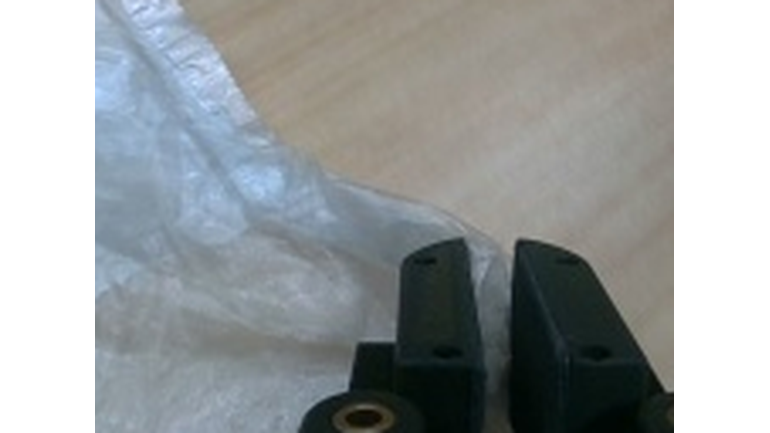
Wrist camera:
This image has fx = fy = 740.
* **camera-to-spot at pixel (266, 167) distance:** 12 cm
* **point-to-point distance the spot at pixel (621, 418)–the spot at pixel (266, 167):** 7 cm
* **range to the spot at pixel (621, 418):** 7 cm
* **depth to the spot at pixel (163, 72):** 13 cm
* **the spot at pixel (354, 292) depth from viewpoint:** 10 cm
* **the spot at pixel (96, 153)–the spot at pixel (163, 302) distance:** 3 cm
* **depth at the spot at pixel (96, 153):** 12 cm
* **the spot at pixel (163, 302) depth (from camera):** 10 cm
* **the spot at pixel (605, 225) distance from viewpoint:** 12 cm
